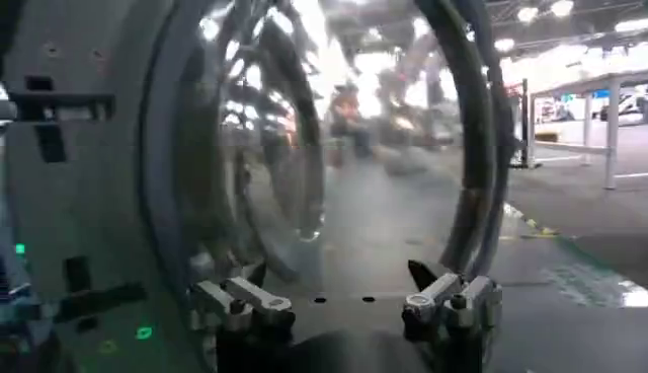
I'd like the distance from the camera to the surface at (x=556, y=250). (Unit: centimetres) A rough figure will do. 159 cm
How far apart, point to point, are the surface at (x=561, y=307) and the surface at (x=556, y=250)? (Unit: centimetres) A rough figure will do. 60 cm
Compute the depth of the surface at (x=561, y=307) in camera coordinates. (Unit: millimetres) 1093 mm
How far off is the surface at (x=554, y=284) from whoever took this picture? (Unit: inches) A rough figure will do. 50 in
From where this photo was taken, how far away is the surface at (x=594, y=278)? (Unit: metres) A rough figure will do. 1.28 m
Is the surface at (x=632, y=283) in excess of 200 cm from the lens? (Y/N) N
